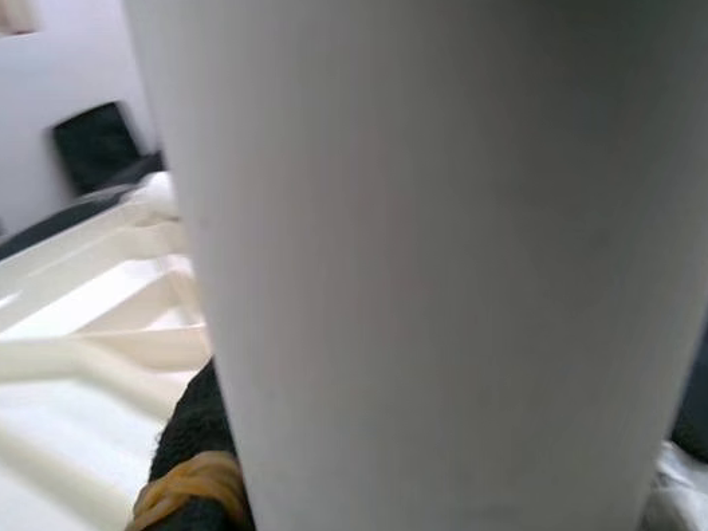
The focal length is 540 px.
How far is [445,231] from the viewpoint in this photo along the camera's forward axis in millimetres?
45

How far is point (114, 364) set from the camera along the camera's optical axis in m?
0.321

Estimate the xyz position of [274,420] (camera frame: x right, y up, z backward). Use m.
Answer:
(-0.009, -0.018, -0.060)

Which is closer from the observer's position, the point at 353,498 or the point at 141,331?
the point at 353,498

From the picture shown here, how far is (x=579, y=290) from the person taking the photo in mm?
47

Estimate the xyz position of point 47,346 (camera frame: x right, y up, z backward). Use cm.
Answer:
(-19.7, -5.2, -34.1)

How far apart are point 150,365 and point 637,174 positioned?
0.326 metres

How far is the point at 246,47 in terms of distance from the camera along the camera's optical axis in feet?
0.142

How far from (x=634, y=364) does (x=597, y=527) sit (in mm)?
23

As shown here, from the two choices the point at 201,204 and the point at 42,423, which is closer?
the point at 201,204

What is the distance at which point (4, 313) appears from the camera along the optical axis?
374mm

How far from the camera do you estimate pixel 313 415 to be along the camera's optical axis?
0.186 ft

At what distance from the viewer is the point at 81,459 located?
26.5cm

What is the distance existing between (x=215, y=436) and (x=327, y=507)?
1.9cm

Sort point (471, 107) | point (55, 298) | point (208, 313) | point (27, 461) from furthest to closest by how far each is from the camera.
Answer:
point (55, 298), point (27, 461), point (208, 313), point (471, 107)

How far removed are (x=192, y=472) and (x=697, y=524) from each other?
0.062 meters

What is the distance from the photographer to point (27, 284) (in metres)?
0.401

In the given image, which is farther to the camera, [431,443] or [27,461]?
[27,461]

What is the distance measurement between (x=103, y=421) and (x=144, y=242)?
0.671 feet

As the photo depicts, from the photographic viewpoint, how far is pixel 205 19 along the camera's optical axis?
44 mm

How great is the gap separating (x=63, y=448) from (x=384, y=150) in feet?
0.956

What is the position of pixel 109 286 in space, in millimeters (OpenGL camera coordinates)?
(-190, -17, -413)

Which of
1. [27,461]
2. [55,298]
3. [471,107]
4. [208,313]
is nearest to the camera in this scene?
[471,107]
